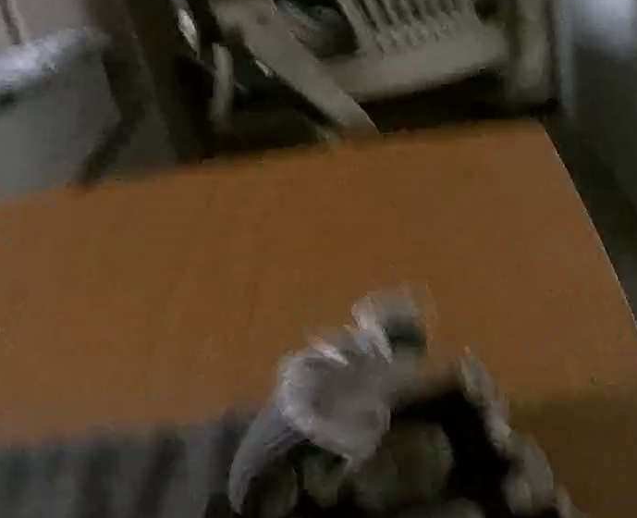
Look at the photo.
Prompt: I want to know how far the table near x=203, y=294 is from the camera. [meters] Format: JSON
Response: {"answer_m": 0.319}

